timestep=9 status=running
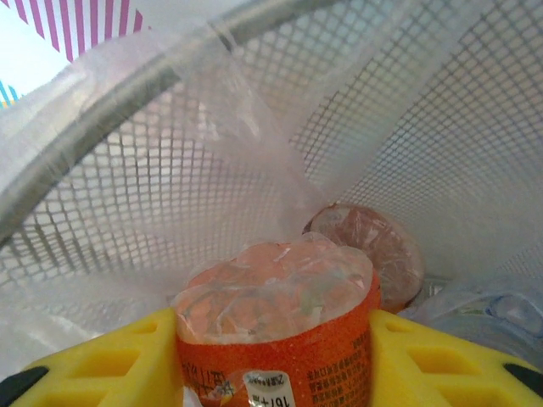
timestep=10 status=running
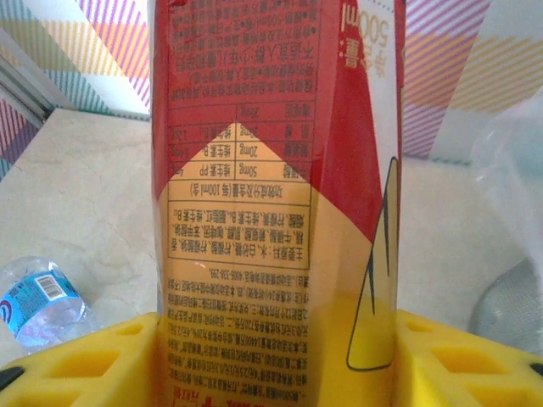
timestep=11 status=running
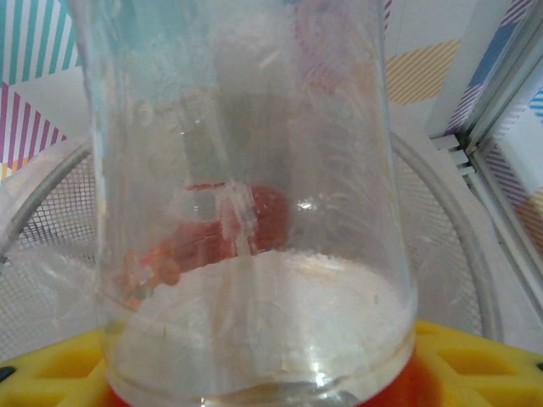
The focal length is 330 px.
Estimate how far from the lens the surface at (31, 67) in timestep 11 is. 28.1 cm
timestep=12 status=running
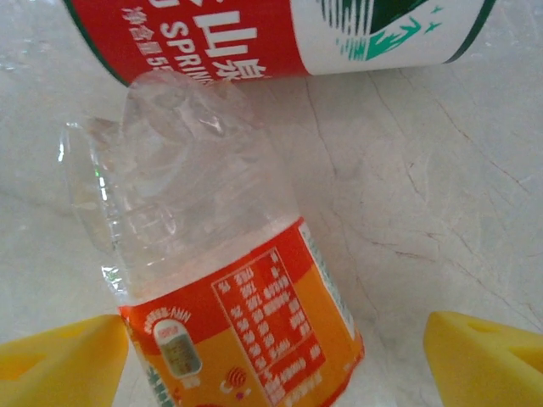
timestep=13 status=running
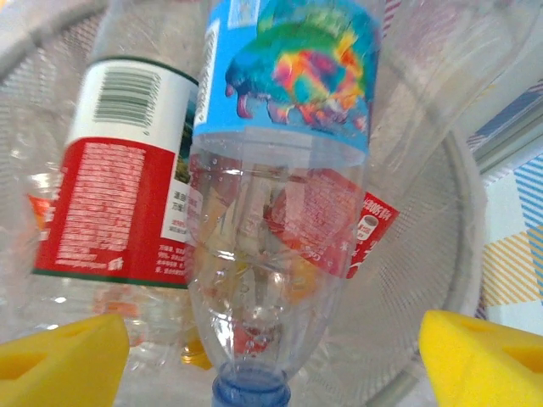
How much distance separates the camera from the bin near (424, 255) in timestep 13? 18.4 cm
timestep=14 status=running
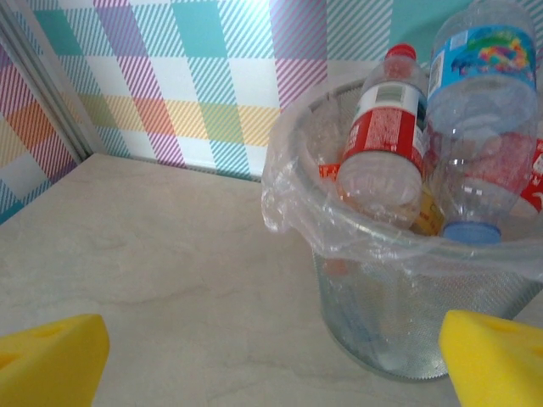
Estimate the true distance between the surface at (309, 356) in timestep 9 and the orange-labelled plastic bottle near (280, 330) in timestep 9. 0.8 cm
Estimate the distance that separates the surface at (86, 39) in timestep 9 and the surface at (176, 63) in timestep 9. 20.1 cm
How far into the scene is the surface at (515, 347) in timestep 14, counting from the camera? 6.8 cm
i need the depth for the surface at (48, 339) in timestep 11 17.7 cm
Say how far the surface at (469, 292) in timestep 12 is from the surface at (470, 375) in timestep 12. 4.7 cm
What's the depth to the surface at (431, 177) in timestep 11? 17.2 cm
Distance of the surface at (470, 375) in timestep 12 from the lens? 7.3 cm
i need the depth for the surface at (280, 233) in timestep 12 7.9 cm
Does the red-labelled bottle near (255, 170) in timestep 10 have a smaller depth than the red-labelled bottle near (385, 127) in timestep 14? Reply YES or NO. YES
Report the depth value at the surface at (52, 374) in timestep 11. 6.4 cm
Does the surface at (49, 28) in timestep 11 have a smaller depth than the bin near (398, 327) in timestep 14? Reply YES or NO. YES
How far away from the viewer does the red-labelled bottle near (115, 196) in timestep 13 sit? 12.4 cm
